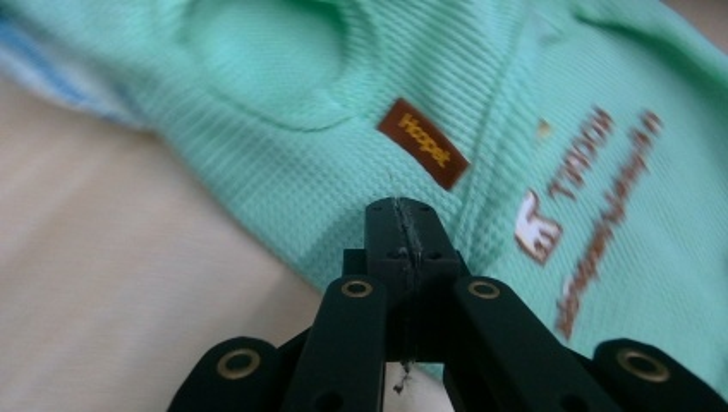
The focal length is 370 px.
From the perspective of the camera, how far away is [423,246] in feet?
0.26

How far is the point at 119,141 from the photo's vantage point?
11.3 centimetres

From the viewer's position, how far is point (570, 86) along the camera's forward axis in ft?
0.45

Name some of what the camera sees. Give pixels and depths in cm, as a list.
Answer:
- small white animal logo (536, 225): 10.7 cm
- brown woven label (423, 143): 10.8 cm

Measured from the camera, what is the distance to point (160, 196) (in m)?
0.11

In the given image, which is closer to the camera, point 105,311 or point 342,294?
point 342,294

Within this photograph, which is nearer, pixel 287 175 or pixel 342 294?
pixel 342 294

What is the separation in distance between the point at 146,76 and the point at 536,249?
0.367ft

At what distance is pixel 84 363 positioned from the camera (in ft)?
0.31

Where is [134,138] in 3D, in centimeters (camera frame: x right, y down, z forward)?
(-7.0, -2.1, 11.3)

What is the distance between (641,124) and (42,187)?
205mm

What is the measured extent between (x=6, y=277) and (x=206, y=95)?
7.2 cm

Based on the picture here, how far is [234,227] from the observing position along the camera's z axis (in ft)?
0.34

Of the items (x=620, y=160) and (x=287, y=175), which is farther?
(x=620, y=160)

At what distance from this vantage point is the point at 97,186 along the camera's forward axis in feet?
0.35

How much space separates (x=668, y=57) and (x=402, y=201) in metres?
0.14

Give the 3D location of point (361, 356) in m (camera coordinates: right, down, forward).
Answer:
(0.000, 0.022, 0.054)

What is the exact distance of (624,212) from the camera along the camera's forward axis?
130 mm
